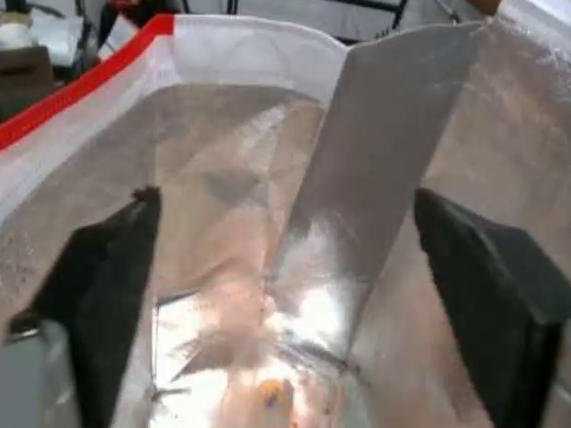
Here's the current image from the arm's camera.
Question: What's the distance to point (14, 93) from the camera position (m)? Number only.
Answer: 0.874

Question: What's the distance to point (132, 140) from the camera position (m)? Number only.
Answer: 0.206

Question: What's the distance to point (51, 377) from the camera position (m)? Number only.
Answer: 0.072

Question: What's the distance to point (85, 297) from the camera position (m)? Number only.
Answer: 0.084

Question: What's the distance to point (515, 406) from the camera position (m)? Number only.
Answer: 0.092

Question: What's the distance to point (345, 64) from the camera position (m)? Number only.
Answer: 0.254

